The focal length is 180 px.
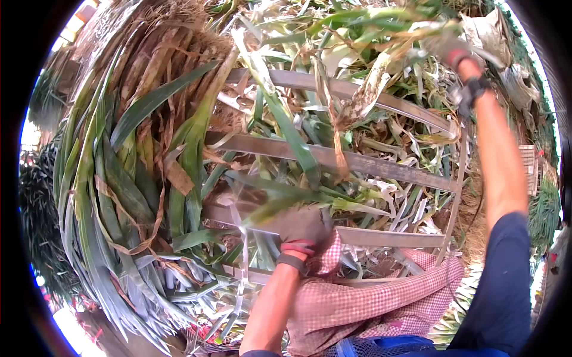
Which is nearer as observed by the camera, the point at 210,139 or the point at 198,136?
the point at 198,136

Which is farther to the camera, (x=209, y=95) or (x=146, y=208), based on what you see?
(x=209, y=95)

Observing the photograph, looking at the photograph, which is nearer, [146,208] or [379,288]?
[146,208]

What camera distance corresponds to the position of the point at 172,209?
0.261 metres

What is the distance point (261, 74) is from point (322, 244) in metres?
0.404

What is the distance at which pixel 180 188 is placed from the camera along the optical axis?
267mm

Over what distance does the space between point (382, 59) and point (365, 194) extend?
437 mm

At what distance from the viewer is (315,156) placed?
0.388 metres

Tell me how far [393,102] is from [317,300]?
0.474m

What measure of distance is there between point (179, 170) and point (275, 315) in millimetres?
296

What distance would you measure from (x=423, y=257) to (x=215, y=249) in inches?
27.24

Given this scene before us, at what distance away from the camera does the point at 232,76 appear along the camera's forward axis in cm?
36.6

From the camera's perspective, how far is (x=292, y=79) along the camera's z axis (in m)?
0.370

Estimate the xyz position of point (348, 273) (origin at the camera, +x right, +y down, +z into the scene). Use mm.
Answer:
(221, 407, 706)

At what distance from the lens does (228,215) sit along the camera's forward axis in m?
0.392

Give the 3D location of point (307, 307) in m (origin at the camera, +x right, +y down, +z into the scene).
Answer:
(0.017, 0.238, 0.281)

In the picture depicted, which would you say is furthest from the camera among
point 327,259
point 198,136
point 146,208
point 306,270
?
point 327,259

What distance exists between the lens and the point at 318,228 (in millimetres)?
365

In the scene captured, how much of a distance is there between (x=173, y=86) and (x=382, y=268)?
977 millimetres

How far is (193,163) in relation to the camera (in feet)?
0.950

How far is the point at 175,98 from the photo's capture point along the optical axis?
0.902ft

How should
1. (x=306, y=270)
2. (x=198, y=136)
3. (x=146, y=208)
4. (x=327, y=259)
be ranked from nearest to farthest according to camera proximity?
(x=146, y=208) < (x=198, y=136) < (x=306, y=270) < (x=327, y=259)

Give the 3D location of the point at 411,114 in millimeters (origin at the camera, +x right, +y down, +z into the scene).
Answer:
(292, -174, 384)
